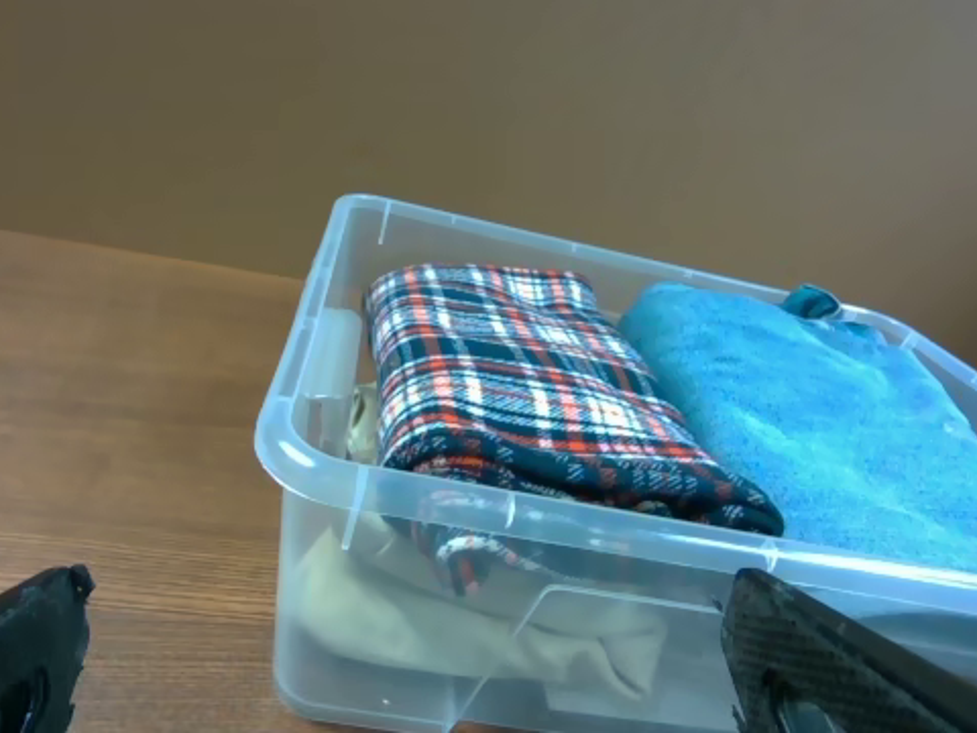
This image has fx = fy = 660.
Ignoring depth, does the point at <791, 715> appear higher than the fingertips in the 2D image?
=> No.
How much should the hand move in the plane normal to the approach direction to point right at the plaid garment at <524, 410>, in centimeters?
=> In the gripper's own frame, pointing the fingers straight at the plaid garment at <524, 410> calls for a shift of 4.4 centimeters to the right and 5.5 centimeters down.
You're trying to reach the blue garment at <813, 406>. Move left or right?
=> Relative to my fingers, the blue garment at <813, 406> is on my right.
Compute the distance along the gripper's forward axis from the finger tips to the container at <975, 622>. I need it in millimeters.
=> In the pointing direction, the distance still to close between the jaws and the container at <975, 622> is 81 millimeters.
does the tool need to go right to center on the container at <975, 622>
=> Yes
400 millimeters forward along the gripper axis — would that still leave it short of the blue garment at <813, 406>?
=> No
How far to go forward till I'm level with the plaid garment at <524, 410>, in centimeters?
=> The forward distance from the fingertips along the tool axis to the plaid garment at <524, 410> is 15.2 centimeters.
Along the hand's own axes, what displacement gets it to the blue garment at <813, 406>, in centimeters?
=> In the end effector's own frame, reaching the blue garment at <813, 406> takes a move of 19.8 centimeters to the right, 8.7 centimeters down and 21.1 centimeters forward.
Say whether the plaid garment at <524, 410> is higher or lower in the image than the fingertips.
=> In the image, the plaid garment at <524, 410> appears higher than the fingertips.
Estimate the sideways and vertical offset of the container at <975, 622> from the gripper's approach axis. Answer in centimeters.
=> To line the gripper up with the container at <975, 622> in its own frame, it should move 18.0 centimeters to the right and 9.2 centimeters down.
